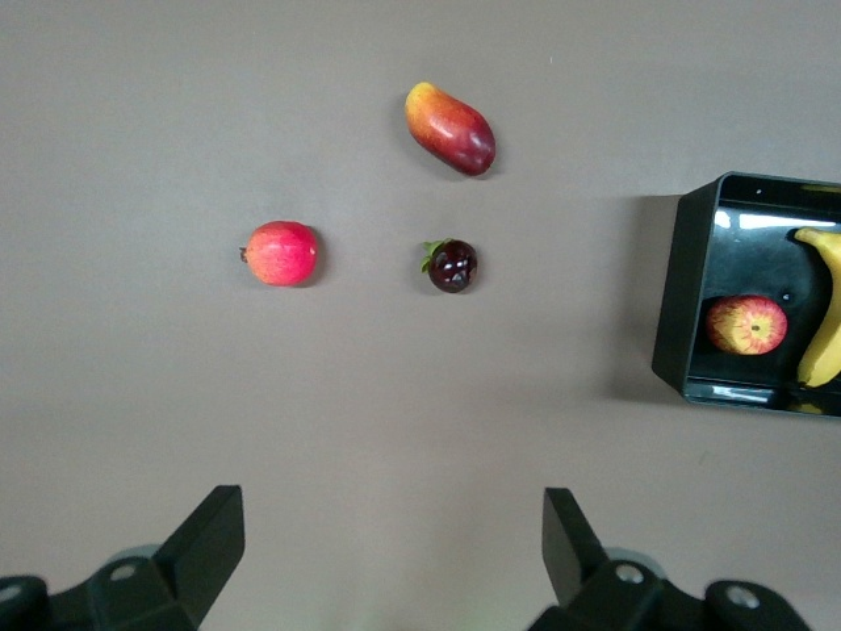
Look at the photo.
If the photo were cut along a vertical line running between the pinkish-red fruit @ [281, 253] and the mango, which piece would hold the mango, the left or right one? right
If the items were listed from top to bottom as they appear in the image, would the mango come after the dark fruit @ [452, 264]? no
If a person described the apple as being to the left of the mango here, did they get it right? no
In a y-up frame laid over the photo, is the y component of the offset vector from the pinkish-red fruit @ [281, 253] toward the mango negative or positive? positive
If you stood where the camera is, facing the same way, which way, right or left, would you turn your head to look straight at the apple? right
Measuring each object's horizontal distance from the right edge of the image, which is closer, the pinkish-red fruit @ [281, 253] or the dark fruit @ [452, 264]? the dark fruit
